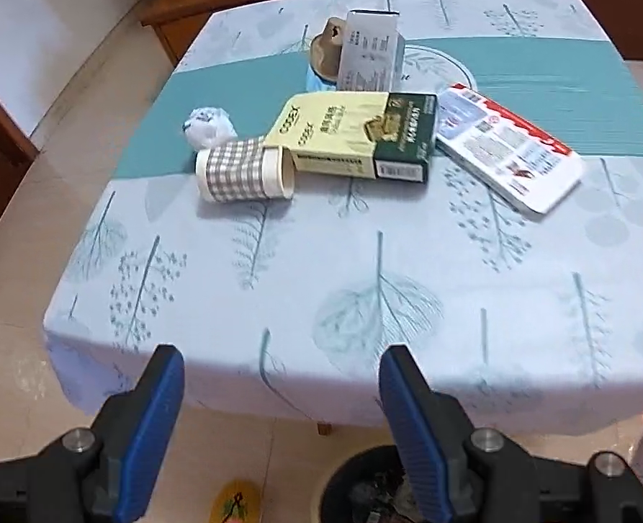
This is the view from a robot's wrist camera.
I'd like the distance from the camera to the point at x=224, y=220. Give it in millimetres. 420 mm, roughly.
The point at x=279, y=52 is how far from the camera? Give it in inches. That's 22.7 in.
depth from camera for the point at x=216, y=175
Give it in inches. Looks like 15.3 in.
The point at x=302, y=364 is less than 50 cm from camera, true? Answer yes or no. Yes
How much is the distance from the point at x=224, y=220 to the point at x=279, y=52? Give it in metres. Roughly 0.303 m in a straight line.
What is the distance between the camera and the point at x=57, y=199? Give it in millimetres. It's 1621 mm away.
